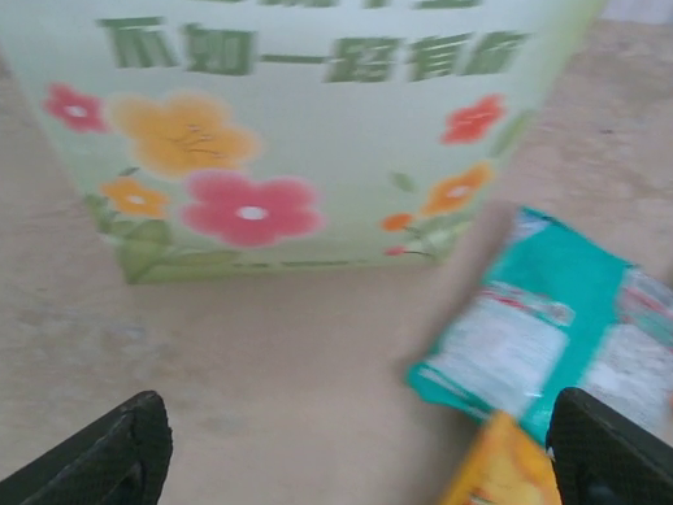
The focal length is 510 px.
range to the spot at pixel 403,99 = 18 cm
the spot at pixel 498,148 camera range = 23 cm
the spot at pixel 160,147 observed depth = 20 cm
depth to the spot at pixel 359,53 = 16 cm
